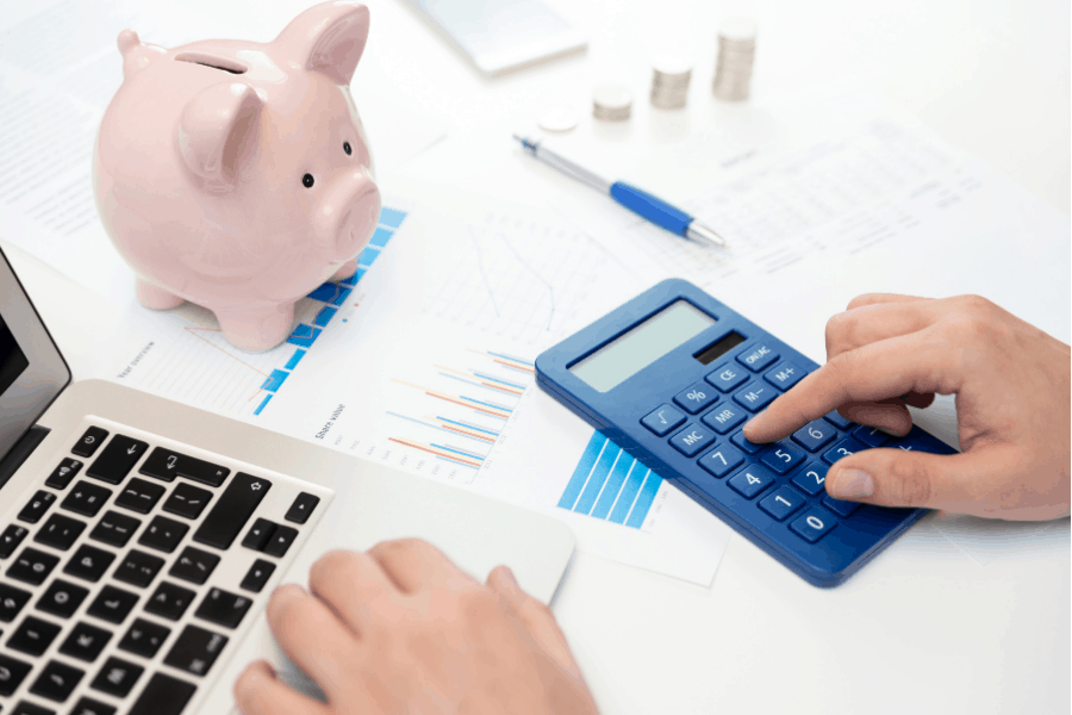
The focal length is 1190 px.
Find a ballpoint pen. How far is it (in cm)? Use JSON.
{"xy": [630, 197], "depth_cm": 59.0}
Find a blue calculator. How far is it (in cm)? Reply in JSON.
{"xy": [700, 416], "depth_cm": 48.0}
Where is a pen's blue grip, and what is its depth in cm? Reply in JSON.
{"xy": [650, 207], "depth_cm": 58.5}
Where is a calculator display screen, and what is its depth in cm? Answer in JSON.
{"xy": [642, 346], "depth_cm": 50.9}
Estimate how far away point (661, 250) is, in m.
0.57
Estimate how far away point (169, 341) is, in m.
0.52
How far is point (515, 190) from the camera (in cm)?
60.9
